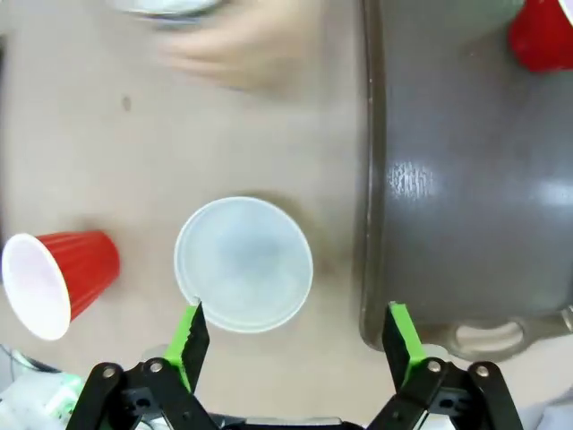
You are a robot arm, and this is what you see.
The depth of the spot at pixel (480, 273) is 27 centimetres.
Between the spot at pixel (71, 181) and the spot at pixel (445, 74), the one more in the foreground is the spot at pixel (445, 74).
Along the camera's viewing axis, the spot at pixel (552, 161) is 24 centimetres out.
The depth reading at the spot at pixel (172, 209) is 30 centimetres.
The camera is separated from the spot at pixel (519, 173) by 25 centimetres.
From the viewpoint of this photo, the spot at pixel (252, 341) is 31 centimetres away.
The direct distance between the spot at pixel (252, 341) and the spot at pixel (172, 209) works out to 15 centimetres.
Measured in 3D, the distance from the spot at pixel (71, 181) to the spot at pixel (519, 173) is 47 centimetres.
